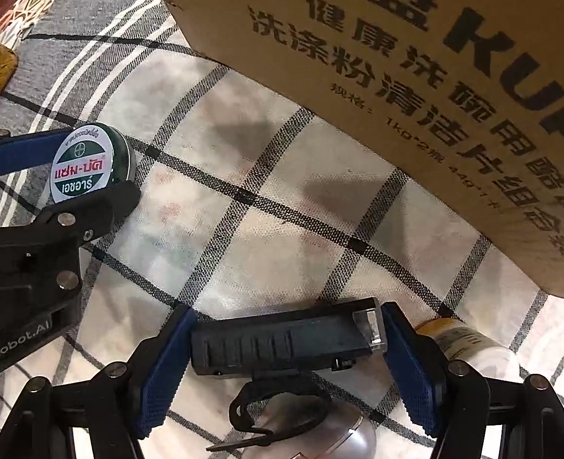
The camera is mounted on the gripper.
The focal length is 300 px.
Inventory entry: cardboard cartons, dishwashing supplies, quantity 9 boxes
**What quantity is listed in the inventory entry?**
9 boxes

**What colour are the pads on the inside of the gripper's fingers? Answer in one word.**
Blue

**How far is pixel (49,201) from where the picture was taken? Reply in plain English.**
13.9 centimetres or so.

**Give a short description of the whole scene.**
A pale cloth with a dark check pattern covers the surface, and a brown cardboard box printed with Chinese characters sits at the upper right. A gripper at the bottom is around a black device with a strap, and another gripper at the left is by a small round container with a green and white label. A white container and a shiny silver rounded object are partly in view near the bottom.

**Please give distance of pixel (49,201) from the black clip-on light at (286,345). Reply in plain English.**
Around 15.4 centimetres.

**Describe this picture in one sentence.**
A black gripper with blue pads is around a small black device above a checked cloth, with a cardboard box and a few small items nearby.

